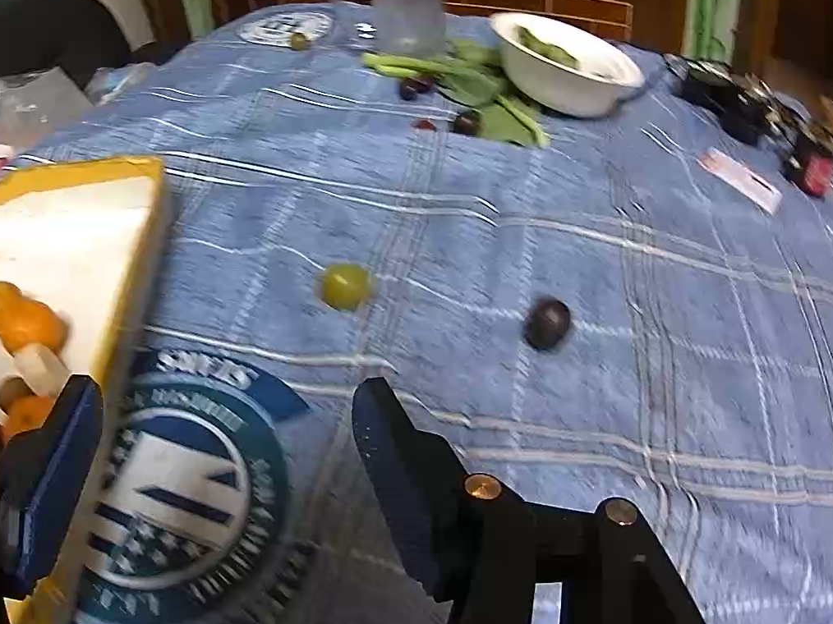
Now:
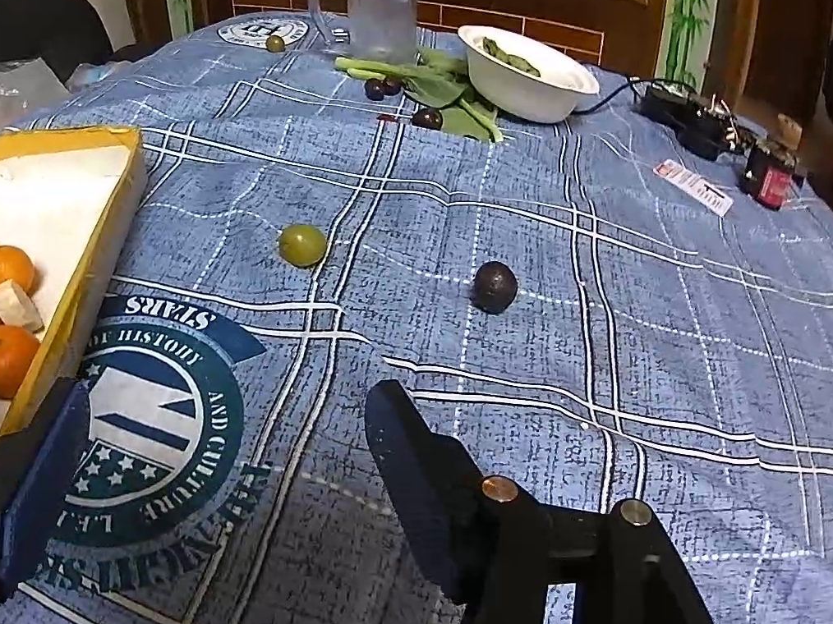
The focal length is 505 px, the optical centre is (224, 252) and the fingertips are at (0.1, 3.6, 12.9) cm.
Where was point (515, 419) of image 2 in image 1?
[570, 476]
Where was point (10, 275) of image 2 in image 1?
[36, 336]
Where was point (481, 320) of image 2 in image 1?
[535, 361]
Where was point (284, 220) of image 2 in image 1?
[324, 253]
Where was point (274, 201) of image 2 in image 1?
[312, 231]
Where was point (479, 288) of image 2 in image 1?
[533, 326]
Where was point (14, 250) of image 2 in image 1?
[39, 306]
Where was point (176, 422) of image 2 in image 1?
[219, 495]
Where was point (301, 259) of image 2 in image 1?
[342, 301]
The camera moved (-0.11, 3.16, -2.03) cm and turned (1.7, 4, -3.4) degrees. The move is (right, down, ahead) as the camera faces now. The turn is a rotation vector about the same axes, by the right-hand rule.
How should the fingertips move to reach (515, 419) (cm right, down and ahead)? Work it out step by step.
In image 1: (570, 476)
Lens distortion: too large to triangulate
Depth ≈ 18.0 cm
Right of the camera ≈ 12.3 cm
Down from the camera ≈ 7.1 cm
From the fingertips = (right, down, depth) - fingertips = (12.3, 7.1, 18.0) - (0.1, 3.6, 12.9) = (12.2, 3.5, 5.1) cm
Would the fingertips close on that exact spot? no
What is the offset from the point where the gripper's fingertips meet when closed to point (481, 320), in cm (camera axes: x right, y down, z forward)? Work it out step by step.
In image 1: (535, 361)
Lens distortion: too large to triangulate
Depth ≈ 22.9 cm
Right of the camera ≈ 12.9 cm
Down from the camera ≈ 3.4 cm
From the fingertips = (right, down, depth) - fingertips = (12.9, 3.4, 22.9) - (0.1, 3.6, 12.9) = (12.8, -0.2, 10.0) cm
Would the fingertips close on that exact spot? no
